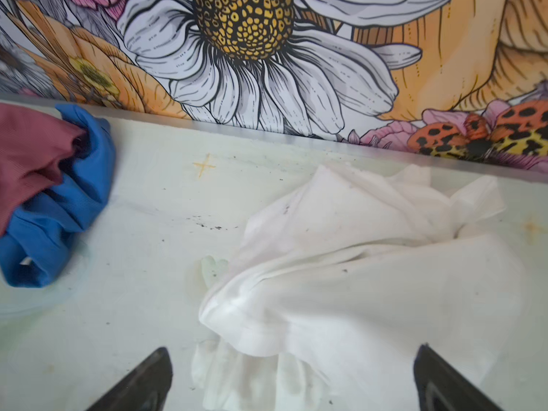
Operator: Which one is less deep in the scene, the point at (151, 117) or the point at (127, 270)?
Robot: the point at (127, 270)
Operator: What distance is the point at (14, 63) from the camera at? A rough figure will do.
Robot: 439 millimeters
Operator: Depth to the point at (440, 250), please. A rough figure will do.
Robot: 142 millimeters
